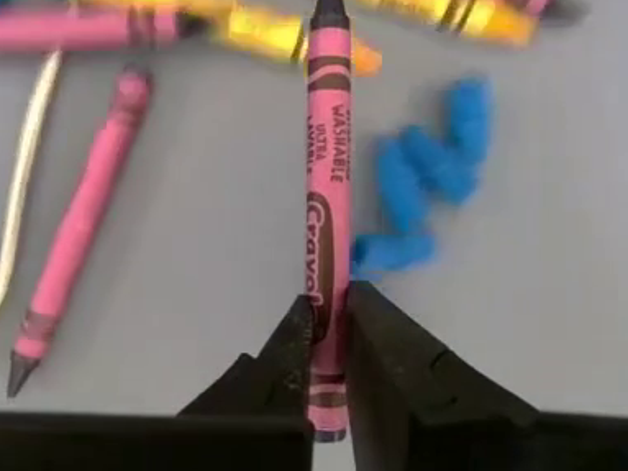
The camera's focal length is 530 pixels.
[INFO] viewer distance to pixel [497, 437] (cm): 4
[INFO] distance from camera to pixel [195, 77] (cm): 14
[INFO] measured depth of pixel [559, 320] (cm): 16
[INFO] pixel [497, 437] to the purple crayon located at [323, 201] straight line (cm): 6
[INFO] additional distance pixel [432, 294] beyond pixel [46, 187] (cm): 2
